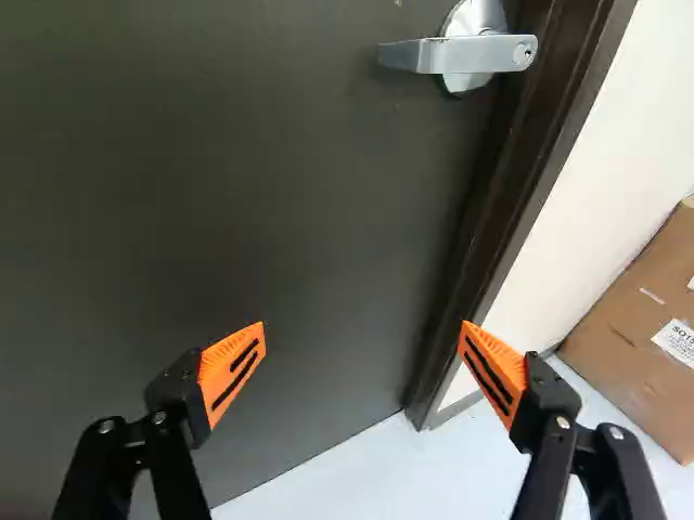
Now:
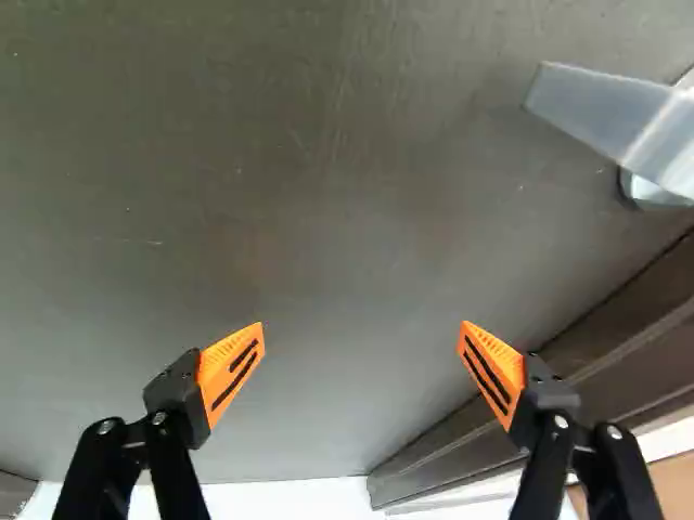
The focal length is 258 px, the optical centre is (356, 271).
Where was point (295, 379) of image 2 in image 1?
[322, 293]
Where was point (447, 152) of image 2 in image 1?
[357, 96]
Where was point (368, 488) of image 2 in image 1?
[407, 415]
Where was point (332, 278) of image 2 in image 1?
[324, 193]
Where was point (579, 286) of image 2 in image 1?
[458, 156]
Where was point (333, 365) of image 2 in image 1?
[343, 270]
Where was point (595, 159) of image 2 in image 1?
[425, 80]
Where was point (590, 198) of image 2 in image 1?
[434, 100]
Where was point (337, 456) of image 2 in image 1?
[372, 383]
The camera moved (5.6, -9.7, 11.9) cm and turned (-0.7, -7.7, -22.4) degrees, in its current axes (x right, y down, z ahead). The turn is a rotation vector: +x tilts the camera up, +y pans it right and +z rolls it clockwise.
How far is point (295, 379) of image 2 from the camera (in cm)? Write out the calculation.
Match in image 1: (322, 293)
Lens distortion: small
Corrected for the turn = (322, 293) rotated by (0.7, 7.7, 22.4) degrees = (351, 282)
Parallax in y = 282 − 379 = -97 px
Pixels from centre = 282 − 271 = 11 px
Depth = (focal length × move down − pixels from centre × move ahead) ÷ parallax = (258 × (-9.7) − 11 × 11.9) ÷ (-97) = (-2502.6 − 130.9) ÷ (-97) = -2633.5 ÷ (-97) = 27.1 cm
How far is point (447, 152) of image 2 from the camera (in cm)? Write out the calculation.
Match in image 1: (357, 96)
Lens distortion: small
Corrected for the turn = (357, 96) rotated by (0.7, 7.7, 22.4) degrees = (461, 107)
Parallax in y = 107 − 152 = -45 px
Pixels from centre = 107 − 271 = -164 px
Depth = (focal length × move down − pixels from centre × move ahead) ÷ parallax = (258 × (-9.7) − (-164) × 11.9) ÷ (-45) = (-2502.6 − (-1951.6)) ÷ (-45) = -551 ÷ (-45) = 12.2 cm
